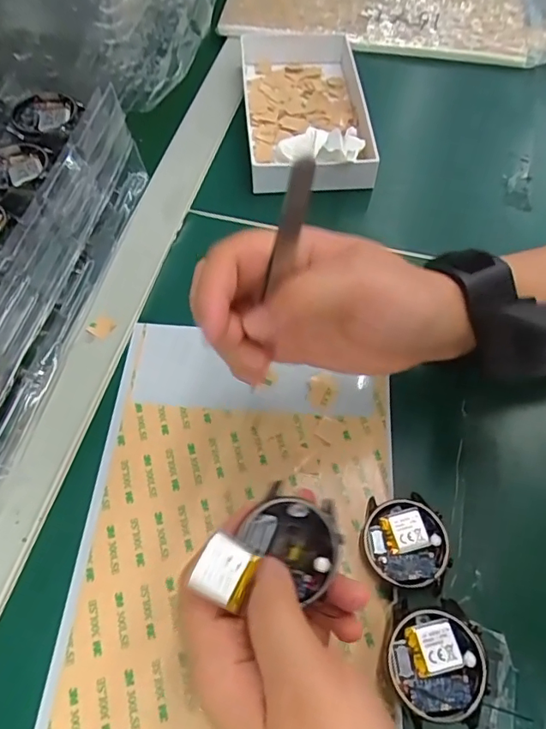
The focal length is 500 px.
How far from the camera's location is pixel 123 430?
0.995 feet

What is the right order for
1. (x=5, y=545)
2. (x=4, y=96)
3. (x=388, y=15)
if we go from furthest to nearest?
(x=388, y=15) → (x=4, y=96) → (x=5, y=545)

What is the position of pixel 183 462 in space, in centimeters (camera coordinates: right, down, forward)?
(-5.2, 5.8, 29.5)

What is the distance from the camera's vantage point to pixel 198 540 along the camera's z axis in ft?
0.894

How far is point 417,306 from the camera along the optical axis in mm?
230

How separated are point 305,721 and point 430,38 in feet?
1.820

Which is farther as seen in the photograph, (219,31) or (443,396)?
(219,31)

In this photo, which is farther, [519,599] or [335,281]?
[519,599]

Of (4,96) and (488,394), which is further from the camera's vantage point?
(4,96)

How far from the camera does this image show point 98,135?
0.372 metres

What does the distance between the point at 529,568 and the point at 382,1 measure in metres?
0.549

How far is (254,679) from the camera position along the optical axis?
0.171 metres

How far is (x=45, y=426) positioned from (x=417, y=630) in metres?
0.236

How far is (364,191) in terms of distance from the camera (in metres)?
0.409

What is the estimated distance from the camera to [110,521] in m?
0.277

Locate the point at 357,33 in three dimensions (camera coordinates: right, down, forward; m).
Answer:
(0.083, -0.323, 0.503)

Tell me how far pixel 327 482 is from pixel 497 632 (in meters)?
0.113

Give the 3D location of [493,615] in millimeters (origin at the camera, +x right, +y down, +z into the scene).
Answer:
(113, 129, 251)

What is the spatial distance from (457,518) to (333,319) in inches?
5.56

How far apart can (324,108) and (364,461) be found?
322 millimetres

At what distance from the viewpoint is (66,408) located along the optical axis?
0.312 metres

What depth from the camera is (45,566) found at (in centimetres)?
27.2

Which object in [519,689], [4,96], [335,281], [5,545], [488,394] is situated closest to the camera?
[335,281]
